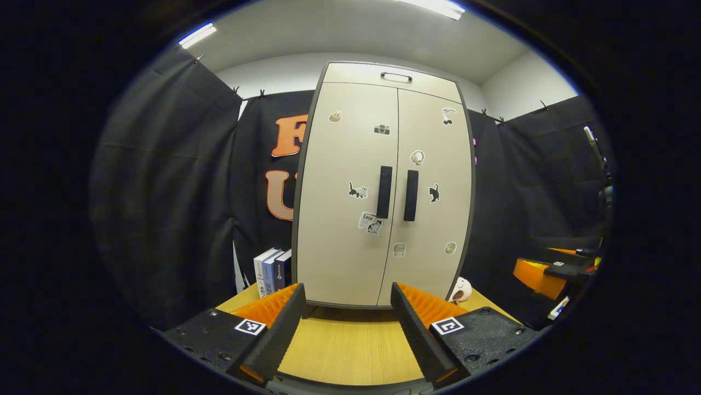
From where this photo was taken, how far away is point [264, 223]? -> Roughly 95.7 centimetres from the viewpoint.
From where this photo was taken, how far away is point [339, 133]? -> Roughly 45.5 centimetres from the viewpoint.
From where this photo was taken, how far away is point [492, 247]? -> Roughly 85.2 centimetres from the viewpoint.
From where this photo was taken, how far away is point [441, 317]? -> Roughly 7.7 centimetres from the viewpoint.
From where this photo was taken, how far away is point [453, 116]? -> Roughly 45.2 centimetres from the viewpoint.
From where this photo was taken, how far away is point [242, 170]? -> Roughly 91.9 centimetres from the viewpoint.
